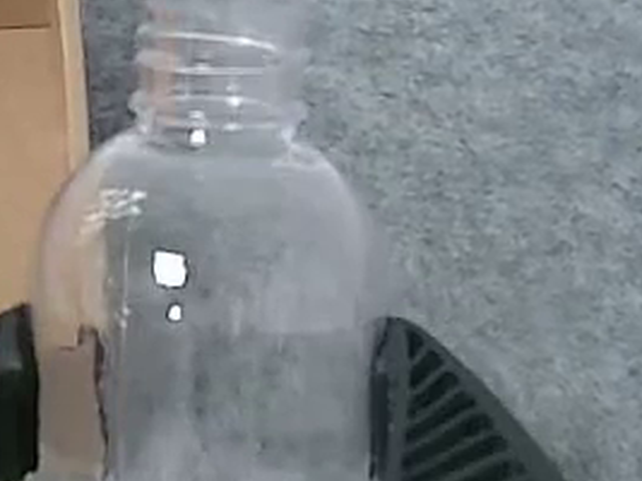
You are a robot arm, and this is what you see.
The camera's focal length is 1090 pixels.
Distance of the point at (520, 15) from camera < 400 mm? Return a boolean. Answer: True
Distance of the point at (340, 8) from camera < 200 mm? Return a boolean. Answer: False
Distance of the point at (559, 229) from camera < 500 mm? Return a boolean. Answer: True
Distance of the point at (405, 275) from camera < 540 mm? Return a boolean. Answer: True
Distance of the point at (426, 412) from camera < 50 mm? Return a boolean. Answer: False
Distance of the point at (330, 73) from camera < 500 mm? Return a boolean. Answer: True
